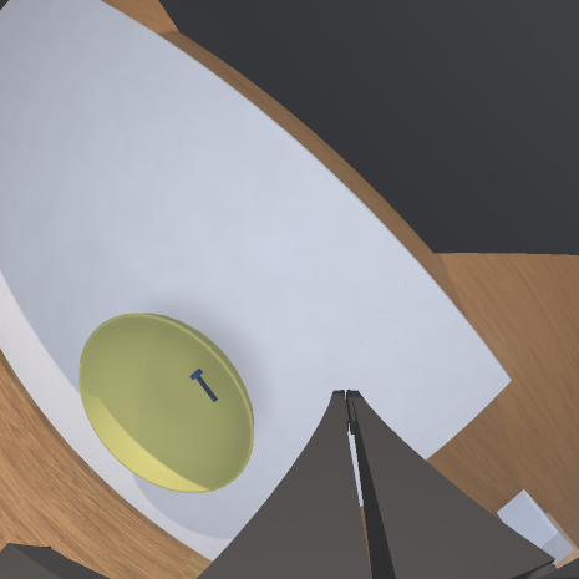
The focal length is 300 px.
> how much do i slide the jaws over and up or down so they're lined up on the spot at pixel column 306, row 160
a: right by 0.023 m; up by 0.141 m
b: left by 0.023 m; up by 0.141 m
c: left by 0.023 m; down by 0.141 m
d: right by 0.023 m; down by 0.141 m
b
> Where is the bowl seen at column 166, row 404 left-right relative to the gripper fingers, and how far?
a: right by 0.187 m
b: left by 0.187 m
b
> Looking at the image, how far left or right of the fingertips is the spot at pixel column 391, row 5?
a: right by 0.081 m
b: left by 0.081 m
a
